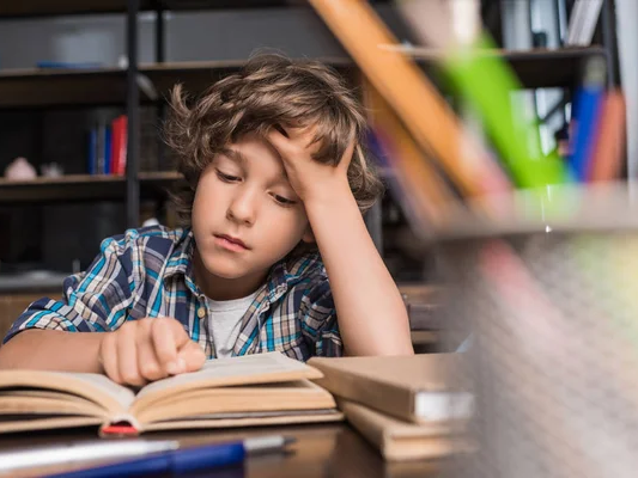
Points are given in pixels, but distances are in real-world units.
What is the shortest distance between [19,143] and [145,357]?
296cm

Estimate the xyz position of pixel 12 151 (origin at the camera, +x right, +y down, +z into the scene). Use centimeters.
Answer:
(-140, -40, 313)

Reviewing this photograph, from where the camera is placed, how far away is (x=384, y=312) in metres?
0.80

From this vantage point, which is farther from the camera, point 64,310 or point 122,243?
point 122,243

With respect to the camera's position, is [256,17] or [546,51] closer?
[546,51]

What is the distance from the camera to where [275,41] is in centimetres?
391

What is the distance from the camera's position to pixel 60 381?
0.40 metres

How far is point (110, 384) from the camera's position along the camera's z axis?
47 centimetres

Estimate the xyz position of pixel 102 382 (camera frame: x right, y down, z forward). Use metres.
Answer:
(-0.14, 0.10, 0.45)

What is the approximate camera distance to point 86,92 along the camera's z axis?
2.74 m

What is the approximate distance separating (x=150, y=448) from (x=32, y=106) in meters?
2.96

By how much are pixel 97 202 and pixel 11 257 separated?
1.51 feet

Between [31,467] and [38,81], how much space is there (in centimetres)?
254

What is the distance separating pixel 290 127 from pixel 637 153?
2.31ft

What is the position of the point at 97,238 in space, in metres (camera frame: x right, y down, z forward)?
(-1.00, 0.00, 3.07)

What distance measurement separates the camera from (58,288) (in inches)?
90.2

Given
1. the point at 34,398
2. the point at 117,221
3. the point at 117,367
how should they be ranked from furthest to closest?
the point at 117,221, the point at 117,367, the point at 34,398

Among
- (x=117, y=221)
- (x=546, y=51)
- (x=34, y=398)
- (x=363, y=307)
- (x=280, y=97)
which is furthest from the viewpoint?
(x=117, y=221)

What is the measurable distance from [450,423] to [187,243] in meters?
0.89

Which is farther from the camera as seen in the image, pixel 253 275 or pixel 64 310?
pixel 253 275

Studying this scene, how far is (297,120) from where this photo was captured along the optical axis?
3.08ft

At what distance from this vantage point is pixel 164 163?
9.67 feet

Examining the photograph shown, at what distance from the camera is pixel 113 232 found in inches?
121
